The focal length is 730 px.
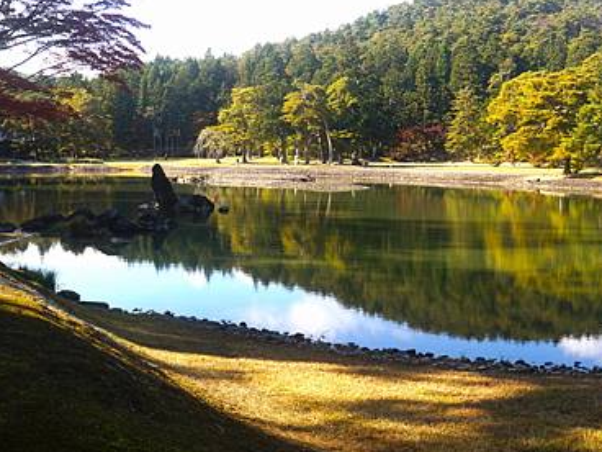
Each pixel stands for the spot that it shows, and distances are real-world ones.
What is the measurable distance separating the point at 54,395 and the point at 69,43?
9.75 m

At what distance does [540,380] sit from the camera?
10280 millimetres

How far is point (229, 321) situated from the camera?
1570 centimetres

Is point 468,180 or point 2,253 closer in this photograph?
point 2,253

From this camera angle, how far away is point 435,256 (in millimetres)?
23773

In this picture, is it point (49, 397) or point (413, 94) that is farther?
point (413, 94)

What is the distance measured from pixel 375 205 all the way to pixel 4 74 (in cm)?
3005

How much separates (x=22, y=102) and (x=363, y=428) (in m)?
8.71

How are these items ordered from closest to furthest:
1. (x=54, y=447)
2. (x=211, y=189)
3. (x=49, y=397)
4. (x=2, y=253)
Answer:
(x=54, y=447) → (x=49, y=397) → (x=2, y=253) → (x=211, y=189)

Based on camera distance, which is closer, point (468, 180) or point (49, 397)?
point (49, 397)

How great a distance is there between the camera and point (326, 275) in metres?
20.7

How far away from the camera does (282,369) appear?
1034cm

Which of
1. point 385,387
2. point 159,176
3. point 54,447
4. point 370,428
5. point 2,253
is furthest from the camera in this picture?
point 159,176

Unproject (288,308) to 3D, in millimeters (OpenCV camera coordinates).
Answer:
(-290, 1917, 16978)

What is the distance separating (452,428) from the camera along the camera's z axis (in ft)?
25.1

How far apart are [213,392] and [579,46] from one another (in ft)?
259

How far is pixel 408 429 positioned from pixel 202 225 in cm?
2607

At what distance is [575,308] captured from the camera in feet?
55.3

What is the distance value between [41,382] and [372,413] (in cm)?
395

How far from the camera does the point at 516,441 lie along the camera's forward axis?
7.20m

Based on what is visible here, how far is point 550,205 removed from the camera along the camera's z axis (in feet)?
137

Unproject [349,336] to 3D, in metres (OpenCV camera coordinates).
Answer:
(0.95, 2.18, 14.51)

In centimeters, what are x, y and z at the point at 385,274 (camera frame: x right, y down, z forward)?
(238, 136, 2075)
